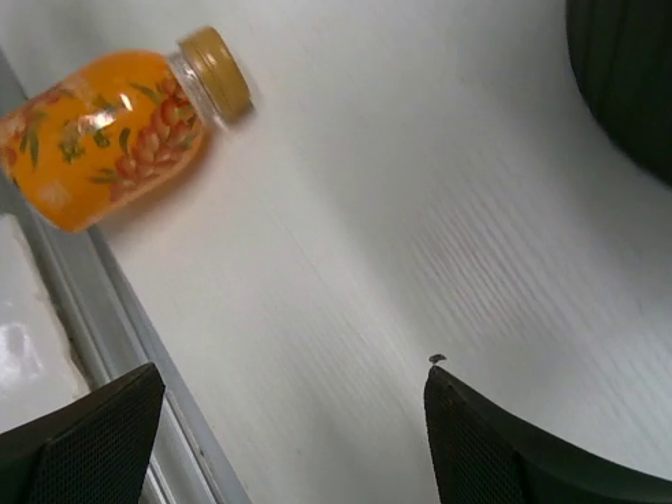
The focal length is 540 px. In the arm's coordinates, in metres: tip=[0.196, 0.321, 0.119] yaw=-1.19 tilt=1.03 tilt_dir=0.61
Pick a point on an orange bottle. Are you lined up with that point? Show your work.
Orange bottle: at (115, 140)
Spot straight below the gripper: (380, 377)
Gap right in the image ≈ -0.105 m
Gap up in the image ≈ 0.103 m
Image right, in the arm's axes = (cos(yaw), sin(yaw)) = (cos(-1.19), sin(-1.19)) = (0.372, -0.928)
Image up, in the arm's axes = (-sin(yaw), cos(yaw)) = (0.928, 0.372)
Move = gap right × image right + gap up × image up = -0.105 × (0.372, -0.928) + 0.103 × (0.928, 0.372) = (0.057, 0.136) m
Goal = tip + move = (0.196, 0.321) + (0.057, 0.136) = (0.253, 0.457) m
Distance to move = √(0.057² + 0.136²) = 0.147 m
Lined up (within 0.02 m)? 0.147 ≥ 0.02, so no
